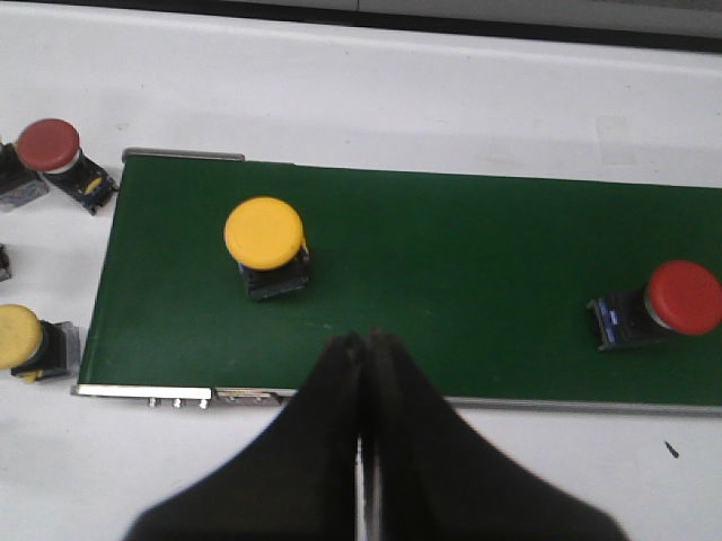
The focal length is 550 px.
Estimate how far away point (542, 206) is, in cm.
36.8
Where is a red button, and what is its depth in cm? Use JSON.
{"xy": [685, 292], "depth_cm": 29.3}
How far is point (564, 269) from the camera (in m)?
0.354
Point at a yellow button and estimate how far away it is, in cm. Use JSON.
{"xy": [264, 228], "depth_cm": 28.7}
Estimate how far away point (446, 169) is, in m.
0.450
